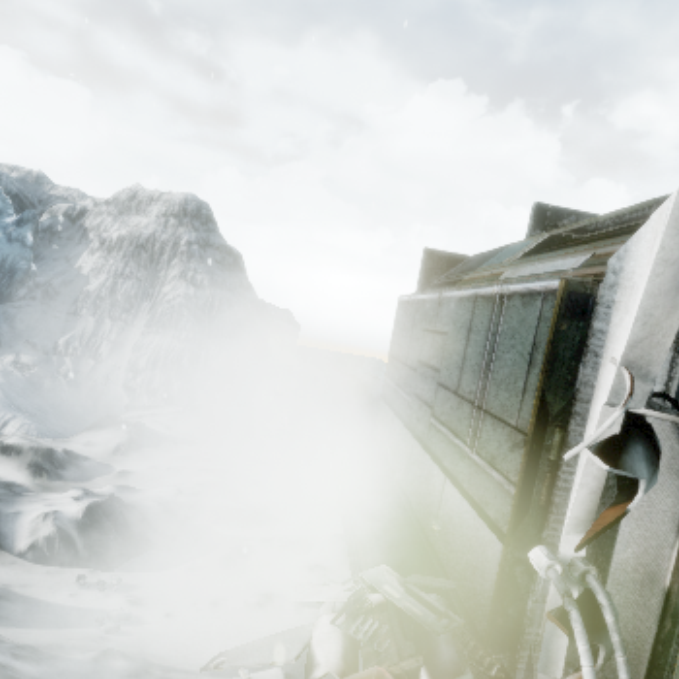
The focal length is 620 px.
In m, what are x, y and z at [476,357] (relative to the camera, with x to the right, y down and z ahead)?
(1.26, 0.19, 5.66)

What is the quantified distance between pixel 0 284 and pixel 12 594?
1138cm

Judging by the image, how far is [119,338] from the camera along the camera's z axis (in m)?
13.9

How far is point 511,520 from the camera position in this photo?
4132 millimetres

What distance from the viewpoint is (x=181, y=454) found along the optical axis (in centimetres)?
909

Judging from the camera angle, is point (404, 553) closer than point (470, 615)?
No

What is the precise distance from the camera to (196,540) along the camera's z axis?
6.41 metres

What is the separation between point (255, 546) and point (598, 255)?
13.8 feet

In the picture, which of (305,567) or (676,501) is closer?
(676,501)

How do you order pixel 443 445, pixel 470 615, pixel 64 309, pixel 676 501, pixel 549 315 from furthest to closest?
pixel 64 309, pixel 443 445, pixel 470 615, pixel 549 315, pixel 676 501

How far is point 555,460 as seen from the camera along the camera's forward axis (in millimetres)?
4129

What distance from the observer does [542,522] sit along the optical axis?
4.15 metres

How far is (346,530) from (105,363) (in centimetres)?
835

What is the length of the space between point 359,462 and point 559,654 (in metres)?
7.11

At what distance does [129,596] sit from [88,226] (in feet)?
46.5

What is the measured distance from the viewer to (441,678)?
139 inches

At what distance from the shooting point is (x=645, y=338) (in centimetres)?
199

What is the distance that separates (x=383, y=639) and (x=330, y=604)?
0.56 metres

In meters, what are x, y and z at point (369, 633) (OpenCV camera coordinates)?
(0.22, 2.13, 4.27)

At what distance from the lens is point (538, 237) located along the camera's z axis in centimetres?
786

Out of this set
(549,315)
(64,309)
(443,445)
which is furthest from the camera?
(64,309)

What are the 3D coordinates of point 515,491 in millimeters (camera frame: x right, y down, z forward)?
(1205, 1056, 4122)

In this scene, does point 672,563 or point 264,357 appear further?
point 264,357
